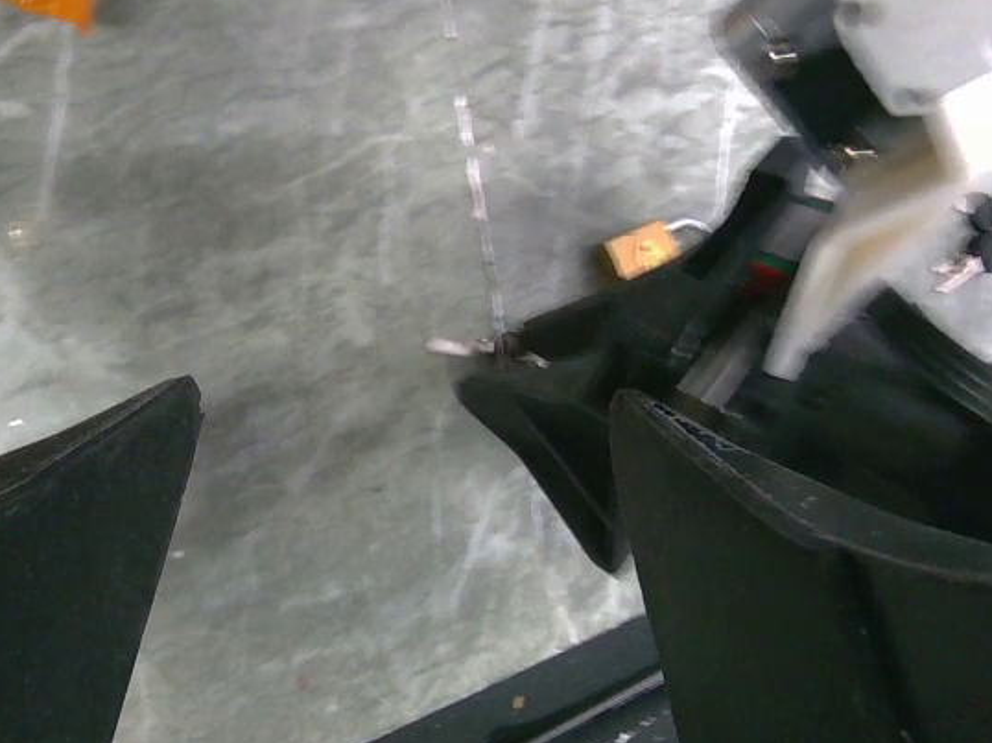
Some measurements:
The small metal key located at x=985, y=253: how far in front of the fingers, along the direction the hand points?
~19.9 cm
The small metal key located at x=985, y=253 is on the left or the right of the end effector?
right
